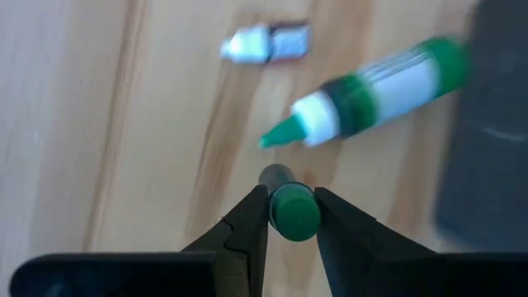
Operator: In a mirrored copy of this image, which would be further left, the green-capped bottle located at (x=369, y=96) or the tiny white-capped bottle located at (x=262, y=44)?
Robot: The green-capped bottle.
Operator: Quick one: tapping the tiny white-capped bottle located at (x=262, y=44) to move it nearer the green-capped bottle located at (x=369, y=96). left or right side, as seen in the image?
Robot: Left.
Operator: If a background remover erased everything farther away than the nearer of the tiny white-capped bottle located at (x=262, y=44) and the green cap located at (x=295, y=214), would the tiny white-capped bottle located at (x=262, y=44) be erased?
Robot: Yes.
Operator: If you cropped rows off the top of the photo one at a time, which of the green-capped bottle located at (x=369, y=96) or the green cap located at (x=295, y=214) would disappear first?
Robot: The green-capped bottle.
